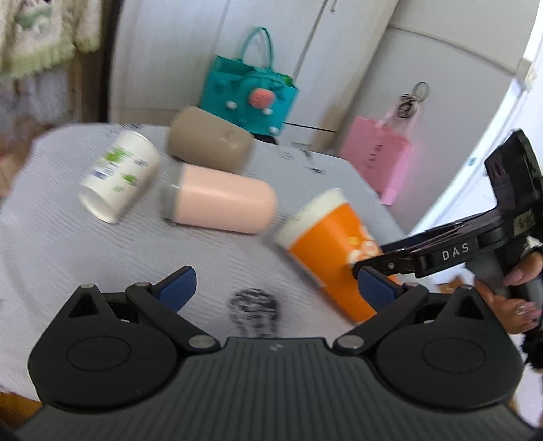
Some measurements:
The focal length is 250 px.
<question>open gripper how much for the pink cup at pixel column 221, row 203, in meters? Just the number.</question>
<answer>0.059</answer>
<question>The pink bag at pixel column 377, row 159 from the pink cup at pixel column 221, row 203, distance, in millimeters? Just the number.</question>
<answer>820</answer>
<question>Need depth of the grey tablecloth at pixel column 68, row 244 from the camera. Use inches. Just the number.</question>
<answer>7.2</answer>
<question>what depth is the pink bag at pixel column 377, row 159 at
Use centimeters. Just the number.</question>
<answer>90.3</answer>
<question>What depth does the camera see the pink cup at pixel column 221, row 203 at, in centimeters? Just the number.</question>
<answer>24.0</answer>
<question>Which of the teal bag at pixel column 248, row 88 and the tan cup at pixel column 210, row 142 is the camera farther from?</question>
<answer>teal bag</answer>
